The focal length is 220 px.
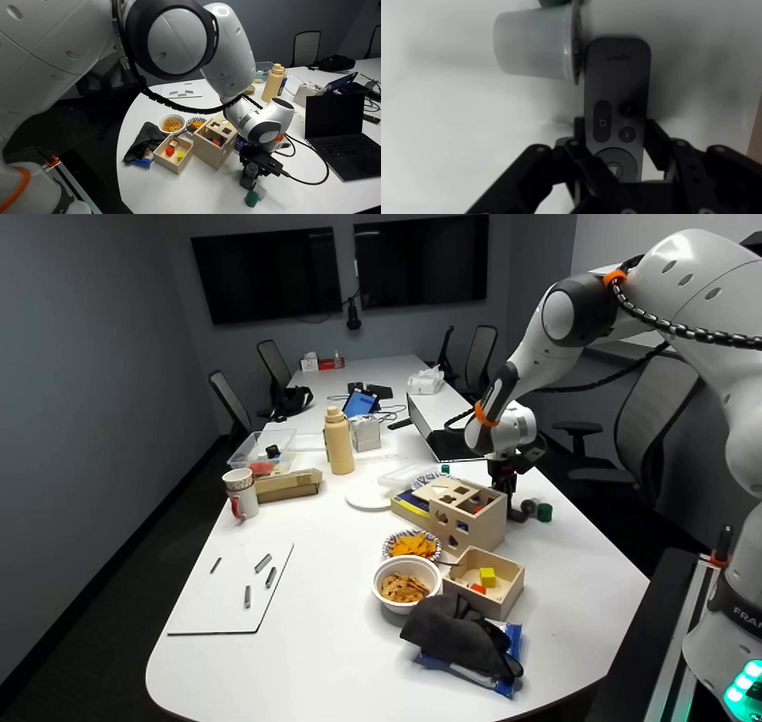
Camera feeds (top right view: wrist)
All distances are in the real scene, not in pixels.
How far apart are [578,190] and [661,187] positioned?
3.7 centimetres

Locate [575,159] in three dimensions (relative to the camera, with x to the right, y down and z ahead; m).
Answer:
(0.001, 0.025, 0.105)

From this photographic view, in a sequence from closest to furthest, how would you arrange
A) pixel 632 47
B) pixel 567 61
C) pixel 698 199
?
pixel 698 199 → pixel 567 61 → pixel 632 47

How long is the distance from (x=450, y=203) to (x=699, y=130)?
8.56 inches

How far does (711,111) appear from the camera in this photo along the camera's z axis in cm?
17.4

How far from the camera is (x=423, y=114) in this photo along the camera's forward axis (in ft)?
0.556

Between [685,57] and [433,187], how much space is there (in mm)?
228

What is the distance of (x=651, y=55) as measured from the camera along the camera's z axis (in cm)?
15.1

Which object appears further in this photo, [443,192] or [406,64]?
[443,192]

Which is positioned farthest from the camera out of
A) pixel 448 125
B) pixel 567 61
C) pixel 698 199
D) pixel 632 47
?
pixel 448 125

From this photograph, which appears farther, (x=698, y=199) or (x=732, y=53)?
(x=732, y=53)

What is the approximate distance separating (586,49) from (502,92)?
0.071 meters

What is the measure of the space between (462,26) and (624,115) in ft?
0.432

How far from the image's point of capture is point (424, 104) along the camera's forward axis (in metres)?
0.168

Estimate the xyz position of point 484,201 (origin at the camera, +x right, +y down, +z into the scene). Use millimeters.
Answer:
(-33, 35, 83)

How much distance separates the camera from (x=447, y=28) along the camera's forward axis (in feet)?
0.510

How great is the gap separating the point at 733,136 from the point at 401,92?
26.3 centimetres

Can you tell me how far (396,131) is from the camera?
172mm

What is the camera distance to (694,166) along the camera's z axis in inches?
3.81

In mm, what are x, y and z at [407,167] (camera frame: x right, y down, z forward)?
(-135, 49, 179)

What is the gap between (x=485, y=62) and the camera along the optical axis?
0.530 ft

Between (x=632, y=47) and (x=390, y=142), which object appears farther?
(x=390, y=142)

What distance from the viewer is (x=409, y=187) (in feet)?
0.601
